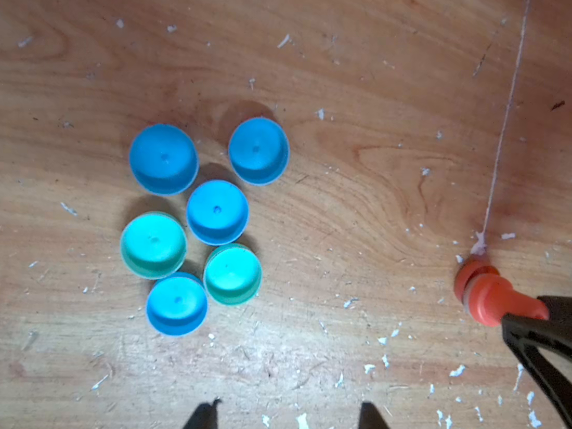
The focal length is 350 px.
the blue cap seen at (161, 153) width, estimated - 3 cm.
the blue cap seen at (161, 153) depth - 14 cm.
